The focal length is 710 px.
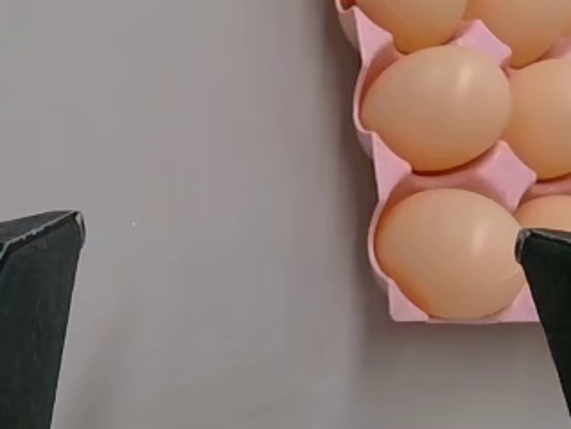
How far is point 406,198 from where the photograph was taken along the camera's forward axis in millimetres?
221

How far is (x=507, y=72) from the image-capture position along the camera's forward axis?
0.248 meters

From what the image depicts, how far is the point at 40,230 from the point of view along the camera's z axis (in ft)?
0.279

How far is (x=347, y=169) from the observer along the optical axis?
24.6cm

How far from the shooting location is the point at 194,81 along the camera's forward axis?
236mm

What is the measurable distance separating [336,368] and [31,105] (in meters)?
0.121

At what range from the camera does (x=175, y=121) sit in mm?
227

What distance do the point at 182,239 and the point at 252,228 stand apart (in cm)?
2.3

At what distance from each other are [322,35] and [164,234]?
10.5 centimetres

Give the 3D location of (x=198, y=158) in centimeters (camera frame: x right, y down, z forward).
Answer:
(-2.8, -1.8, 22.4)

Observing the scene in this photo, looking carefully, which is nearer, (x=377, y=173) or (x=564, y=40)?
(x=377, y=173)

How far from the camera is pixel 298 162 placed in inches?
9.44

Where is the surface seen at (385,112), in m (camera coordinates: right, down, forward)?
(0.031, -0.032, 0.221)

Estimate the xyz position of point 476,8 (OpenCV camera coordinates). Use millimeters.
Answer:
(67, -73, 251)

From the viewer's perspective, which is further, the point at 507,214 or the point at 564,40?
the point at 564,40

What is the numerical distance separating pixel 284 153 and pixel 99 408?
0.102 metres

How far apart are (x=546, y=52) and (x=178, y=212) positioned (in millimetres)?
145

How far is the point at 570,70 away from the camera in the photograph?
23.6cm

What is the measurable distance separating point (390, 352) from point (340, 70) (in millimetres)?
104

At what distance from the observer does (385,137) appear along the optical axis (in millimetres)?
221
